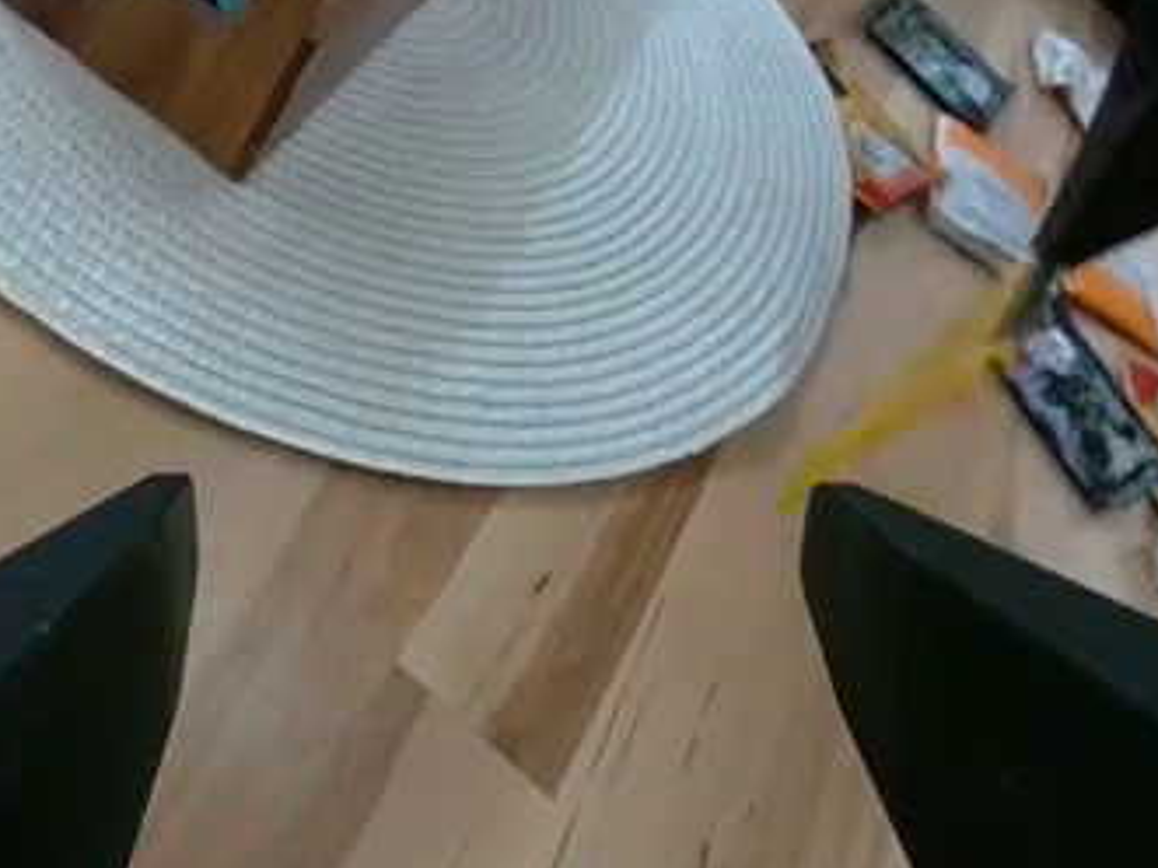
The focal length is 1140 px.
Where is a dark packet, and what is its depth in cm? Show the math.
Position in the image: (1068, 397)
Edge pixels: (1026, 334), (1140, 498)
Size in pixels = √((1140 - 1026)² + (498 - 334)²) = 200 px
Real size ≈ 6.8 cm
Distance = focal length · real size / size in pixels = 1140 · 6.8 / 200 = 38.8 cm
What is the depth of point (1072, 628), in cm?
7.5
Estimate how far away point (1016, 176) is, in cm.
47.9
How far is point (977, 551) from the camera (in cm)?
8.8
